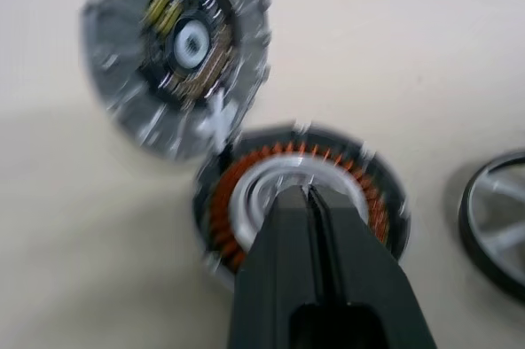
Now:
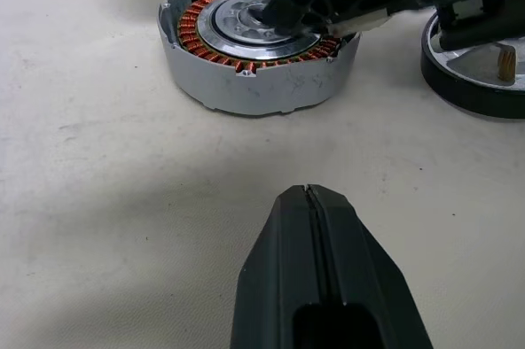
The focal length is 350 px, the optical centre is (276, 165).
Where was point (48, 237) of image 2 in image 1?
out of view
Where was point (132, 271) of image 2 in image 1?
out of view
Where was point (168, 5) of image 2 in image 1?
[199, 190]
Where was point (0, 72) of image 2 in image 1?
[3, 257]
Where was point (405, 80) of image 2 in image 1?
[446, 255]
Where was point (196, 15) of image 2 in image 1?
[229, 192]
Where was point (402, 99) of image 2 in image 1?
[447, 284]
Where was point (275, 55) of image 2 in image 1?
hidden
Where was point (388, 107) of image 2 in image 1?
[435, 297]
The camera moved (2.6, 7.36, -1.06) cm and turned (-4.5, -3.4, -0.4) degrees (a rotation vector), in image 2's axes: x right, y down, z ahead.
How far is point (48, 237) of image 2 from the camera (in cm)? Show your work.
Same point in image 1: out of view, so can't triangulate
Depth: about 11.7 cm
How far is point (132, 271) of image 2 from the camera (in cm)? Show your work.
Same point in image 1: out of view, so can't triangulate
Depth: about 11.1 cm
